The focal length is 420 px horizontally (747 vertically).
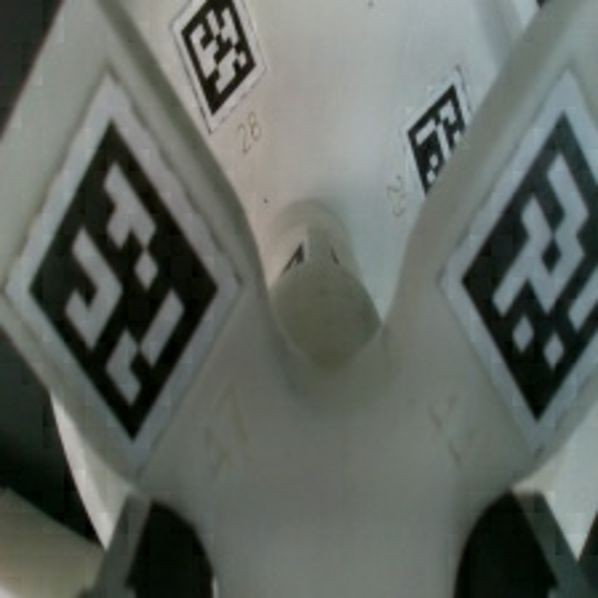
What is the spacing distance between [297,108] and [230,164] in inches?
1.10

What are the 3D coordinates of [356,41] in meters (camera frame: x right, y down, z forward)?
(0.019, -0.052, 0.155)

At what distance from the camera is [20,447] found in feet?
0.602

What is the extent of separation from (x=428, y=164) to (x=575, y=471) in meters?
0.086

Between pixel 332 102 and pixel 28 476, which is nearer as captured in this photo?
pixel 332 102

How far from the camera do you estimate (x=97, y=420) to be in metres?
0.062

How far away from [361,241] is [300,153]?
3.1 centimetres

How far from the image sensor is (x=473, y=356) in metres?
0.062

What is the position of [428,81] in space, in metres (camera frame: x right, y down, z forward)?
(0.047, -0.045, 0.158)

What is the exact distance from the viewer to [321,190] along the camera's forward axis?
0.537 ft

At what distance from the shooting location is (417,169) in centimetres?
16.3

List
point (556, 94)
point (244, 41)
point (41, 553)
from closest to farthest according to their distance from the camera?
point (556, 94), point (244, 41), point (41, 553)

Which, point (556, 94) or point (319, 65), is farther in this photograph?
point (319, 65)

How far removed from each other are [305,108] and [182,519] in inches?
4.33

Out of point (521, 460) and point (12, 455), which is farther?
point (12, 455)

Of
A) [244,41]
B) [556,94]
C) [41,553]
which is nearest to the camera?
[556,94]

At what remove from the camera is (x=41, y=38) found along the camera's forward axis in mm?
159

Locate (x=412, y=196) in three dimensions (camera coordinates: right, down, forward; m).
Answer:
(0.043, -0.022, 0.165)

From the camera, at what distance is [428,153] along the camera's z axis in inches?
6.40

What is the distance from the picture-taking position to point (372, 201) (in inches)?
6.50

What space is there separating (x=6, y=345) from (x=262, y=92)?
12.4cm

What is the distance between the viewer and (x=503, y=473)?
67 mm
